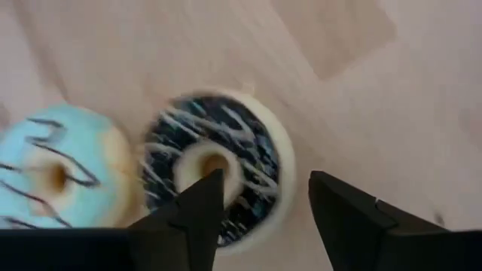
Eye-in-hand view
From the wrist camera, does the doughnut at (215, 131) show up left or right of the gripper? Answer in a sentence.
In the photo, the doughnut at (215, 131) is found to the left of the gripper.
